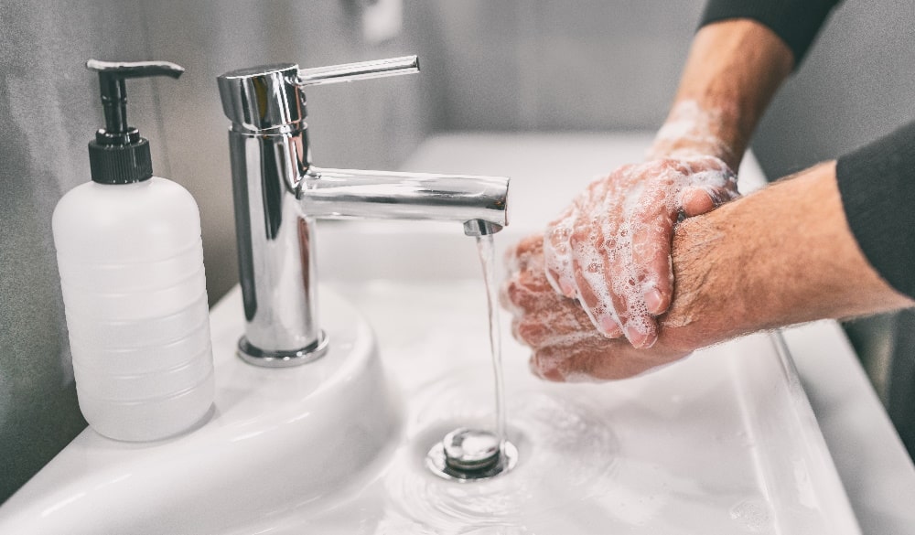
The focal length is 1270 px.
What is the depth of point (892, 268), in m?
0.59
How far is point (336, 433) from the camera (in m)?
0.70
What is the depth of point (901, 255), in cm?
58.6
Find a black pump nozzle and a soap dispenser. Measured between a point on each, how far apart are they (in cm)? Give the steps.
Black pump nozzle: at (116, 133), depth ≈ 60.5 cm
Soap dispenser: at (134, 282), depth ≈ 60.6 cm
Gap across the image ≈ 7.1 cm
Depth gap = 60.6 − 60.5 = 0.1 cm
Straight-line distance = √(gap across the image² + depth gap²) = √(7.1² + 0.1²) = 7.1 cm
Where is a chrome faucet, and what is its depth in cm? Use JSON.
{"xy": [311, 196], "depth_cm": 69.1}
